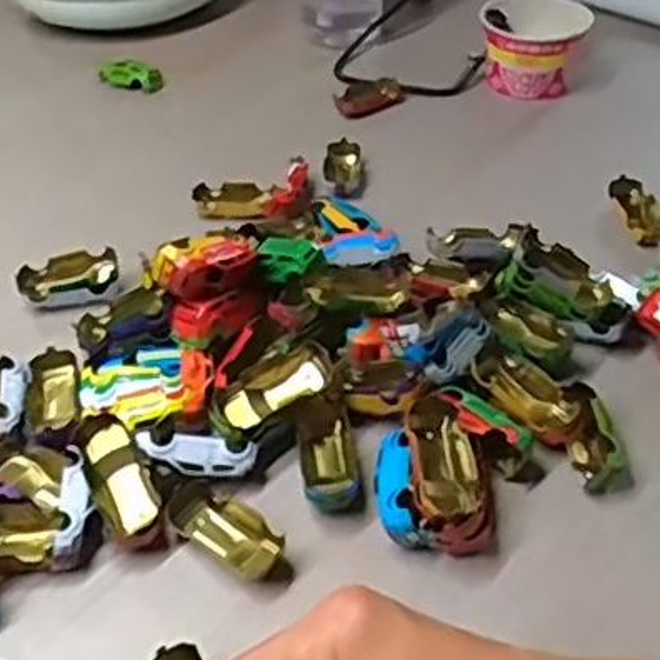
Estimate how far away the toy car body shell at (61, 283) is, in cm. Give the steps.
Edges: (17, 291), (119, 270)
Real size ≈ 6.9 cm
Apparent size = √((119 - 17)² + (291 - 270)²) = 104 px
Focal length ≈ 930 px
Distance = focal length × real size / apparent size = 930 × 6.9 / 104 = 61.7 cm
